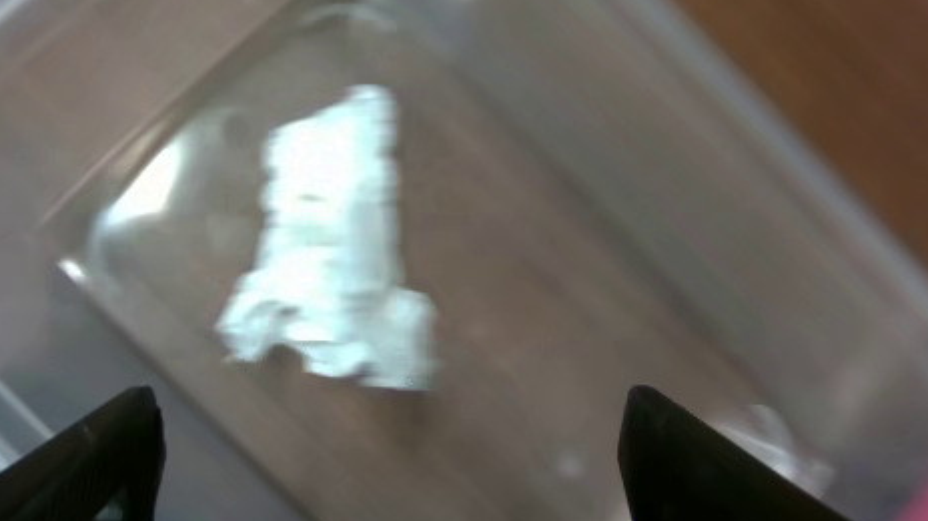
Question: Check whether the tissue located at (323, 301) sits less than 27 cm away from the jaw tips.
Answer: yes

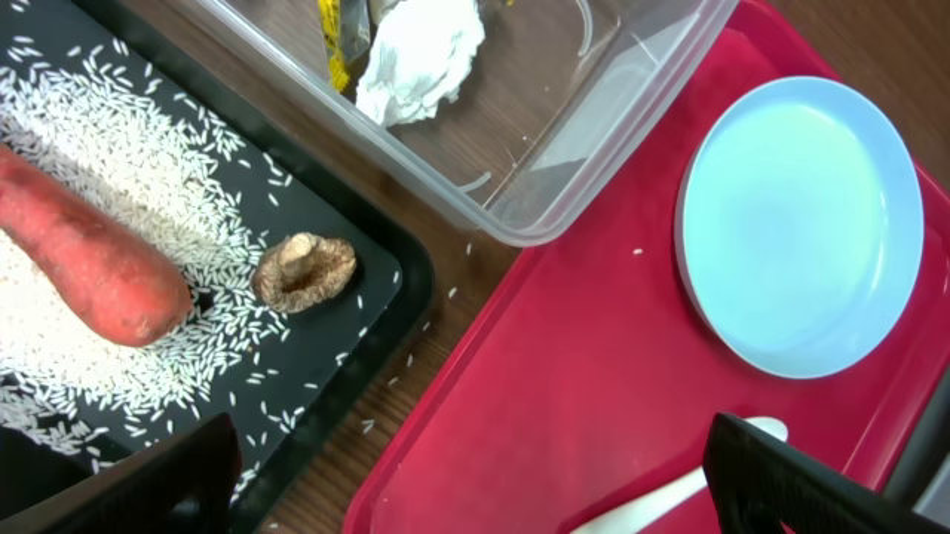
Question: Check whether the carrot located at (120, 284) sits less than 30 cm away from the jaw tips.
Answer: yes

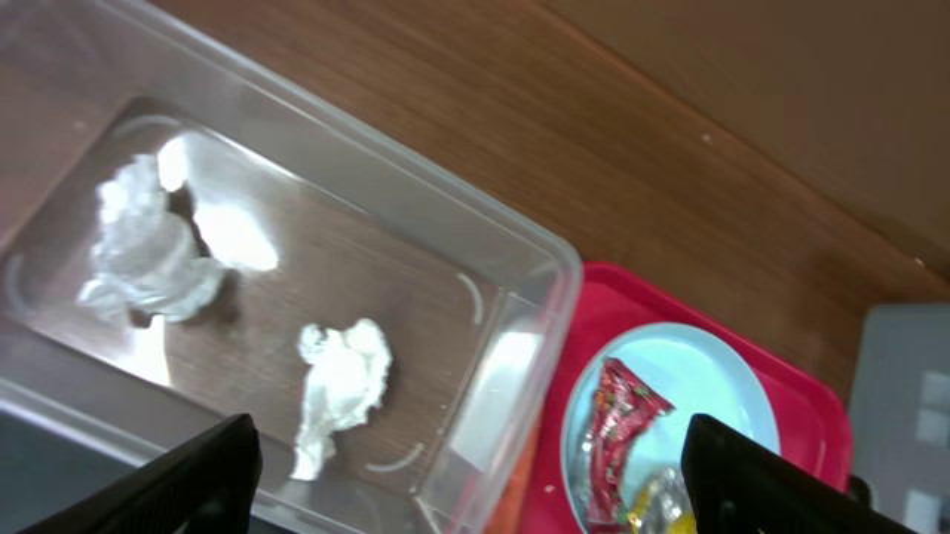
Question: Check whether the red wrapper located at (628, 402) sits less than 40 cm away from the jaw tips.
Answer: yes

